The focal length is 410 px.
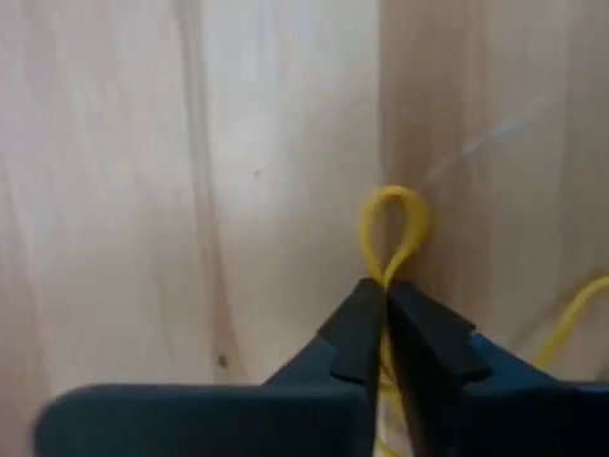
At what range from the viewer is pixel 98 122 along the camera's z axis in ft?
0.34

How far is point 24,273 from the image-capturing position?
11.3 centimetres

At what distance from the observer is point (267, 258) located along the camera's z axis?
0.355ft

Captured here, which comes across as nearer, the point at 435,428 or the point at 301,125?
the point at 435,428

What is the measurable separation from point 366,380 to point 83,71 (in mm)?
96

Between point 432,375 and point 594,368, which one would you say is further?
point 594,368

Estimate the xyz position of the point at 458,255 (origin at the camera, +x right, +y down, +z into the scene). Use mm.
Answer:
(40, 7, 104)

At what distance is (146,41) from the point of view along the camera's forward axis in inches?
3.95

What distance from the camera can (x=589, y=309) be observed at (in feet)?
0.34

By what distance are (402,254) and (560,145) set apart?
1.89 inches

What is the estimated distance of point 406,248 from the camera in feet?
0.34

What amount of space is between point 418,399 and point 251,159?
6.6 cm

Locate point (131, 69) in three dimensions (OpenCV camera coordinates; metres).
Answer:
(-0.041, -0.038, 0.102)

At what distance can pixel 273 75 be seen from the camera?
0.10 metres

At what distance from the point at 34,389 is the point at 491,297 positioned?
5.03 inches

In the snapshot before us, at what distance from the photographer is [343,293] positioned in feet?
0.36
